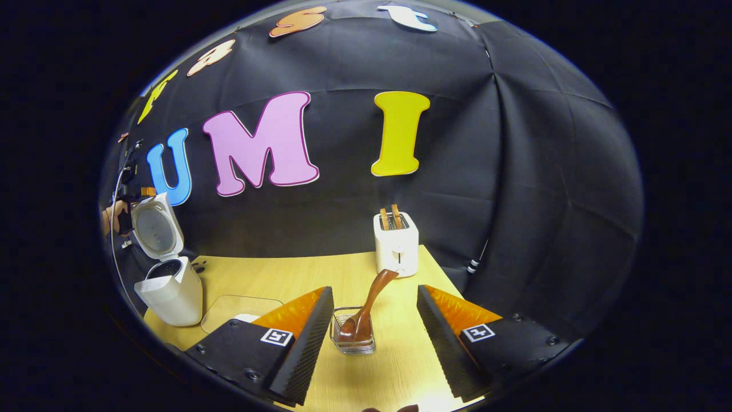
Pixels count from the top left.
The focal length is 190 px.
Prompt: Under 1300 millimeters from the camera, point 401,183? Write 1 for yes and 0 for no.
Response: 1

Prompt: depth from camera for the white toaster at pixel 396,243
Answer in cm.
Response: 46.7 centimeters.

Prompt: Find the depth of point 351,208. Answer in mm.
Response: 589 millimeters.

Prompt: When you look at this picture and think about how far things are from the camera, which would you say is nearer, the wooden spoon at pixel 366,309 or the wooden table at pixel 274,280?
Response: The wooden spoon.

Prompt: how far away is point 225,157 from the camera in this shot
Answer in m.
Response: 0.397 meters.

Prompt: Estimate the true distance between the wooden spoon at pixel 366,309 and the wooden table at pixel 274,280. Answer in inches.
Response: 16.0 inches.

